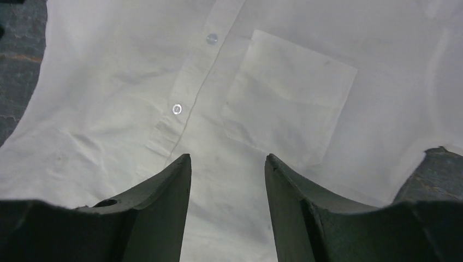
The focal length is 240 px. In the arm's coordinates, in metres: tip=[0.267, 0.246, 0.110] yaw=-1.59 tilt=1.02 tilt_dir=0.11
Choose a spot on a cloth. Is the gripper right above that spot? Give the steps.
Cloth: pixel (229, 81)
Going straight down, the gripper lands at: (246, 159)
Error right in the image ≈ -0.018 m
Error up in the image ≈ 0.081 m
Image right, in the arm's axes = (cos(yaw), sin(yaw)) = (cos(-1.59), sin(-1.59)) = (-0.019, -1.000)
Image up, in the arm's axes = (-sin(yaw), cos(yaw)) = (1.000, -0.019)
Move = error right × image right + error up × image up = -0.018 × (-0.019, -1.000) + 0.081 × (1.000, -0.019) = (0.081, 0.016) m
New position = tip + move = (0.267, 0.246) + (0.081, 0.016) = (0.348, 0.262) m
Distance to move = √(0.081² + 0.016²) = 0.083 m
Lined up (within 0.02 m)? 0.083 ≥ 0.02, so no
